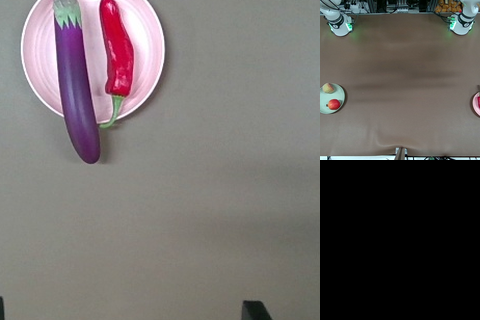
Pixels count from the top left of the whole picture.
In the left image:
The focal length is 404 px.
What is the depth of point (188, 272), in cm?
61.0
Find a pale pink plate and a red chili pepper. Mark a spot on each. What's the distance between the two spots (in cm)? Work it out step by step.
Pale pink plate: pixel (143, 32), depth ~ 55.5 cm
Red chili pepper: pixel (117, 48), depth ~ 54.0 cm
Offset across the image ~ 4.4 cm
Depth offset = 55.5 - 54.0 = 1.5 cm
Distance = sqrt(offset across the image**2 + depth offset**2) = sqrt(4.4**2 + 1.5**2) = 4.6 cm
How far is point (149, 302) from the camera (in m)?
0.620
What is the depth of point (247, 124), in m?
0.577
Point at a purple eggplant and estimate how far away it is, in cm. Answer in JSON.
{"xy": [77, 74], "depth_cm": 52.4}
